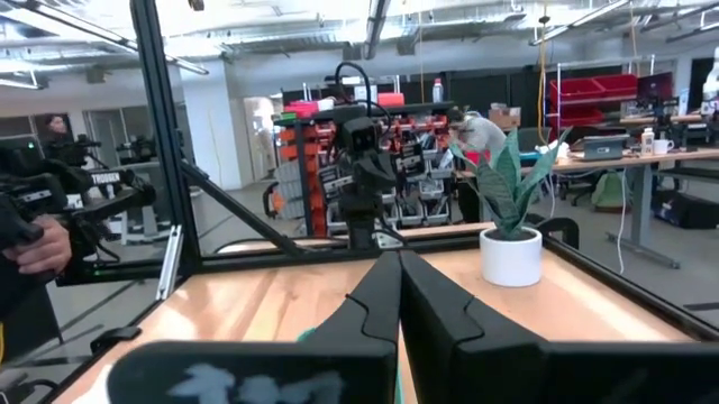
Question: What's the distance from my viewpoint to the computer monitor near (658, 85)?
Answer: 348.8 centimetres.

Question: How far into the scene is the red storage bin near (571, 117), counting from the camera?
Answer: 374.5 centimetres.

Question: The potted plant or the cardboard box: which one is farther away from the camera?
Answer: The cardboard box.

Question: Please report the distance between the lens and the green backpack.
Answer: 352.0 centimetres.

